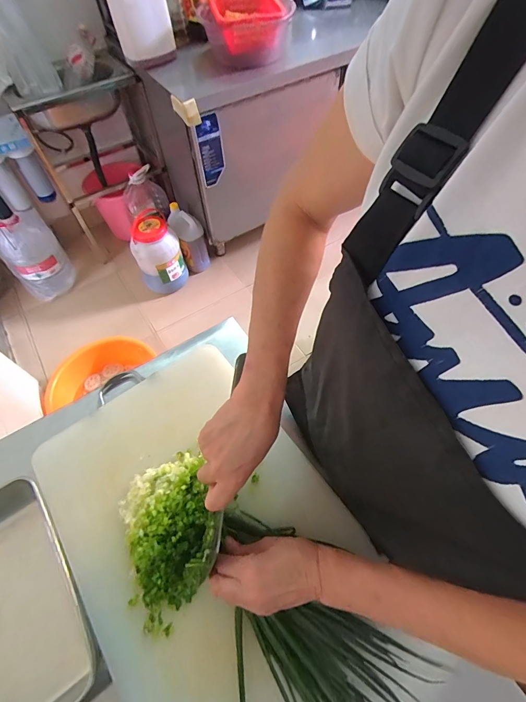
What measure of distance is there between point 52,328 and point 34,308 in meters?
0.303

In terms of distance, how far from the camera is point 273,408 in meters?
0.353

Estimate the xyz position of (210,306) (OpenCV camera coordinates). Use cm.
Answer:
(-25.4, -21.6, 165.7)

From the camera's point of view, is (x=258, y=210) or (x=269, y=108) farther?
(x=258, y=210)

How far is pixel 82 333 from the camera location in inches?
59.35

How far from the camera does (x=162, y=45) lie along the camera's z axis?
1.166m

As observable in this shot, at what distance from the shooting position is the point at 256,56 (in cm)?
117.0

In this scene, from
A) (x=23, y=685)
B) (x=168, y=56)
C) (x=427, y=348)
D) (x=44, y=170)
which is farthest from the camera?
(x=44, y=170)

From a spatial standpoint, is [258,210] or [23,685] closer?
[23,685]

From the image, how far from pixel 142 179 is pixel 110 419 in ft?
4.525

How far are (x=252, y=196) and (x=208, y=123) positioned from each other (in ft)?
1.382

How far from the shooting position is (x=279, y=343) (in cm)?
35.1

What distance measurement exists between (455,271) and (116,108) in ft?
5.847

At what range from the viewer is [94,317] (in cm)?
161.1

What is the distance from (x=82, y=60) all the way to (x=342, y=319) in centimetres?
187.4

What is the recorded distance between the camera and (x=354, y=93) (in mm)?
218

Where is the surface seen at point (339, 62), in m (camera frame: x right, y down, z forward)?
(0.291, -1.091, 1.295)

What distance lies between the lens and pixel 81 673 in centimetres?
37.8

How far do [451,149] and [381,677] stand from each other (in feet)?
1.558

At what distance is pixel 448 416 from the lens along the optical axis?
0.156 meters

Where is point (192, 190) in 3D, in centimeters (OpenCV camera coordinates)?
(-33.4, -76.3, 162.6)

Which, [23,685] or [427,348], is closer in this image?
[427,348]

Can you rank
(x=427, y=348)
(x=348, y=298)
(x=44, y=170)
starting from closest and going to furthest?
(x=427, y=348) → (x=348, y=298) → (x=44, y=170)
